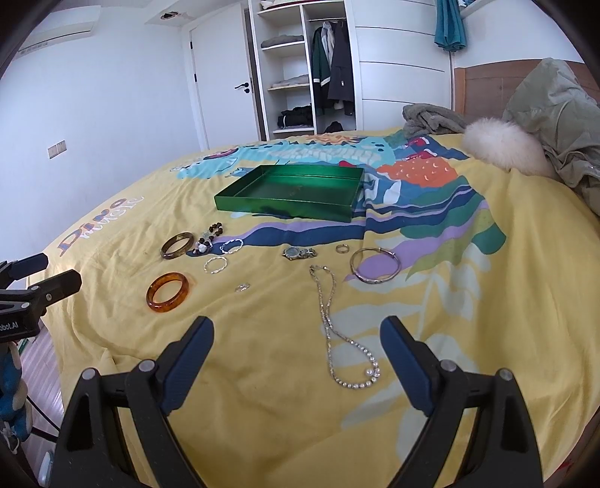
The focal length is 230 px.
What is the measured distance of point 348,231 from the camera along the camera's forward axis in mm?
379

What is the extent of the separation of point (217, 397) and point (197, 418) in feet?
0.103

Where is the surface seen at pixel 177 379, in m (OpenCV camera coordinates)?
(-0.043, 0.046, 0.066)

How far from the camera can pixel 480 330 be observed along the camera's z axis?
0.168m

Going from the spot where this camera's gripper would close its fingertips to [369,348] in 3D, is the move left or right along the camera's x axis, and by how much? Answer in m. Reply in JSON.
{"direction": "right", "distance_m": 0.071}

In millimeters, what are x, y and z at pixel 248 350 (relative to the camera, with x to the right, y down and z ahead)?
(-51, 102, 223)

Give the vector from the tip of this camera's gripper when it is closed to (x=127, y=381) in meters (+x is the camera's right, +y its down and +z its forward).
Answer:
(-0.059, 0.007, -0.076)

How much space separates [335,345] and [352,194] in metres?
0.361

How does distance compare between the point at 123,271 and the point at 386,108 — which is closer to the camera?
the point at 123,271

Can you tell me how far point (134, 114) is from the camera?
144.5cm

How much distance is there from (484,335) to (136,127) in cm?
251.3

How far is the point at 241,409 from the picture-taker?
0.562 feet

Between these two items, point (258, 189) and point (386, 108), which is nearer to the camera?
point (258, 189)

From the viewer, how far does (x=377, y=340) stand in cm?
21.0

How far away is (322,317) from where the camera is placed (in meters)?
0.244

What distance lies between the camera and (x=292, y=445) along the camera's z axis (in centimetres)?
14.3

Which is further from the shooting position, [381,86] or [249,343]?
[381,86]

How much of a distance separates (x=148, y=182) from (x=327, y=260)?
0.973 metres

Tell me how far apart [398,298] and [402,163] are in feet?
1.736

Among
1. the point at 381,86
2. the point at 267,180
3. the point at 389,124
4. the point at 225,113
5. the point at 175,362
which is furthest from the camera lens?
the point at 225,113

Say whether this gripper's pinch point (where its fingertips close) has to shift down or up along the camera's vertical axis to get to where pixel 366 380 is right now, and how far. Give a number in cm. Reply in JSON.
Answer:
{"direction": "down", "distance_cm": 8.1}

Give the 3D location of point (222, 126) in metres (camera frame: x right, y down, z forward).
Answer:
(-0.827, -1.404, 2.187)

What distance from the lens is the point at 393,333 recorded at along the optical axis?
3.51 inches

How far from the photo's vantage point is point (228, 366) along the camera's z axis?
0.687 feet

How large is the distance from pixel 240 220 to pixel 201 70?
8.558 ft

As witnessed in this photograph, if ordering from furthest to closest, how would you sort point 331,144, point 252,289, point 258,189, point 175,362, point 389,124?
point 389,124, point 331,144, point 258,189, point 252,289, point 175,362

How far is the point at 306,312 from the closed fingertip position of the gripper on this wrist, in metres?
0.129
